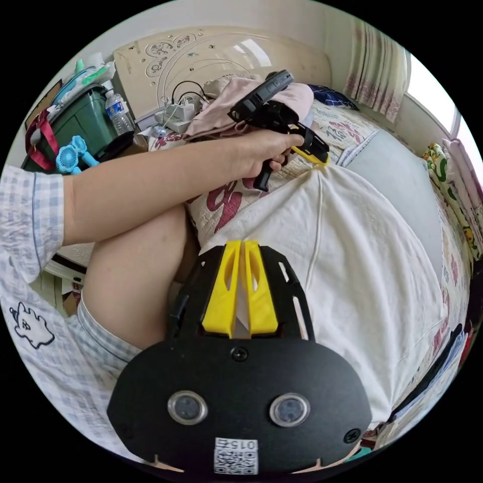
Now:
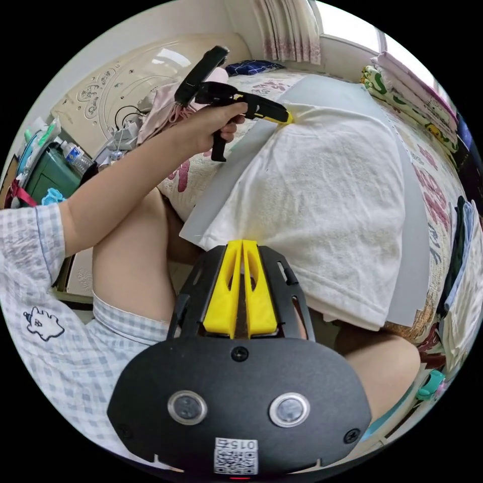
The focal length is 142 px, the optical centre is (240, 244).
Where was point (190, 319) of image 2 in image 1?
on the gripper
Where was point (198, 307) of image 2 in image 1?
on the gripper
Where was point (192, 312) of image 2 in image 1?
on the gripper
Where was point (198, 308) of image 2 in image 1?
on the gripper
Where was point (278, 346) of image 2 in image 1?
on the gripper
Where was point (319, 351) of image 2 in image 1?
on the gripper
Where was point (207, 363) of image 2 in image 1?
on the gripper
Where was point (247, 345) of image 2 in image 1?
on the gripper
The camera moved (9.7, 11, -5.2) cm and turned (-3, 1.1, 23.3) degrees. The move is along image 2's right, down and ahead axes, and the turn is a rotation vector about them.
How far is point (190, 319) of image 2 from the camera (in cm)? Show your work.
Same point in image 1: it moves with the camera, so can't triangulate
Depth ≈ 6.1 cm
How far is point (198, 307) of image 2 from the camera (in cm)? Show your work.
Same point in image 1: it moves with the camera, so can't triangulate
Depth ≈ 6.7 cm
